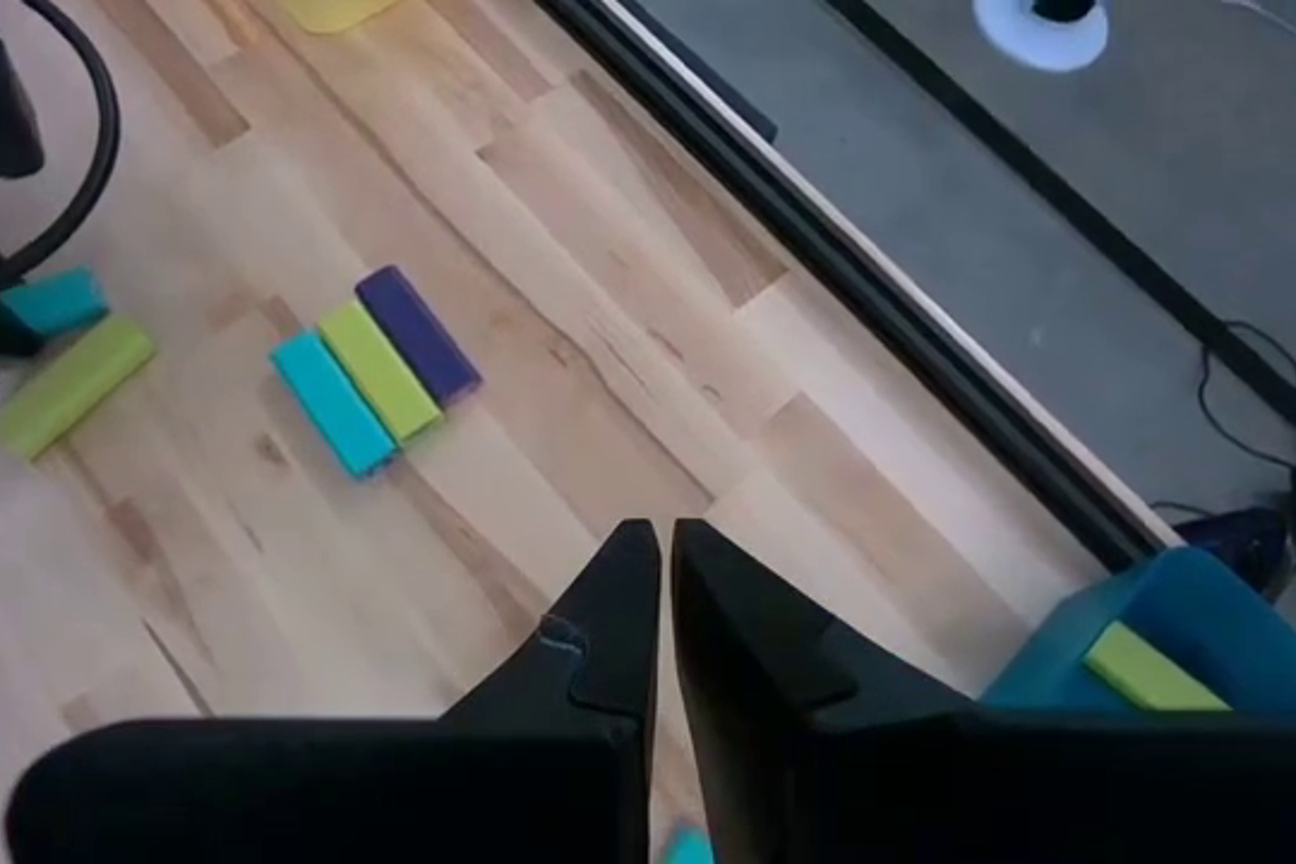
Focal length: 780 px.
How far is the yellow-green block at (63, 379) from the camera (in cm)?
37.1
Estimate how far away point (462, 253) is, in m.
0.41
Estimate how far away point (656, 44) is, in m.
0.46
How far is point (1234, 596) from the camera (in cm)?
31.3
